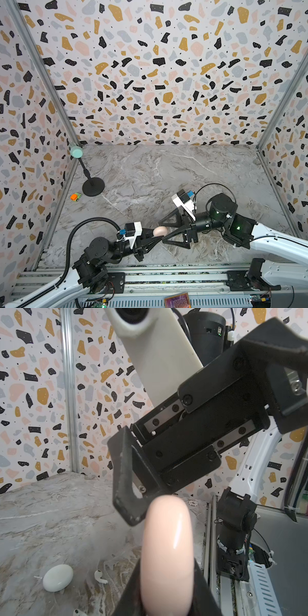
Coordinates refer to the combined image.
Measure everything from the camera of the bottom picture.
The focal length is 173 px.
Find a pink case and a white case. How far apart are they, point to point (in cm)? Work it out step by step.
Pink case: at (167, 556), depth ≈ 6.1 cm
White case: at (57, 578), depth ≈ 32.2 cm
Difference in the image plane ≈ 25.7 cm
Depth difference = 32.2 - 6.1 = 26.1 cm
Straight-line distance = √(difference in the image plane² + depth difference²) = √(25.7² + 26.1²) = 36.6 cm
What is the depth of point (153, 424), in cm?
15.0
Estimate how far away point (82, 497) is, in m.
0.650
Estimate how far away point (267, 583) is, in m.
0.382
